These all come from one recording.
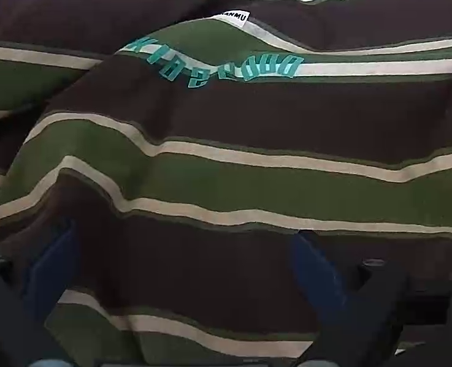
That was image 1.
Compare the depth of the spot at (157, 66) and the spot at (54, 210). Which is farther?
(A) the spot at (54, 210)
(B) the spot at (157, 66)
B

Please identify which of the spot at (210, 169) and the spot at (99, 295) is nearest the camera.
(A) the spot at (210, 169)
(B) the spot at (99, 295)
B

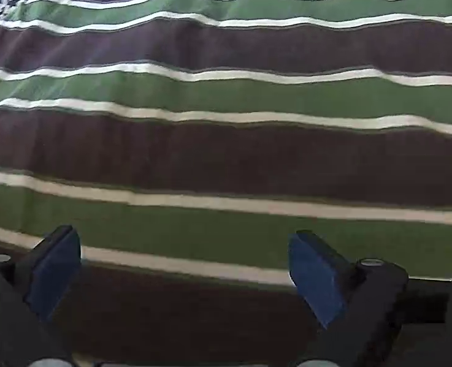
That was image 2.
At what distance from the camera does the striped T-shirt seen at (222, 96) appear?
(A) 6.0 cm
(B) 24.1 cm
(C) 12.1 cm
B

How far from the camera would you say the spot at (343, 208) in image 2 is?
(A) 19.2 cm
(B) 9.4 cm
A

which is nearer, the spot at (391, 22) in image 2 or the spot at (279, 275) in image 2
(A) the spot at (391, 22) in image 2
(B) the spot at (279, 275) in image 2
B

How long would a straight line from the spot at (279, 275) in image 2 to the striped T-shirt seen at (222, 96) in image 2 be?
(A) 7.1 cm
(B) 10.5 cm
B

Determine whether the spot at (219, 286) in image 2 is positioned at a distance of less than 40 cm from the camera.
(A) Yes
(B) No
A

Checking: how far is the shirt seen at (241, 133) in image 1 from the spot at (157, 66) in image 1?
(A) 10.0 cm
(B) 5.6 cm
B

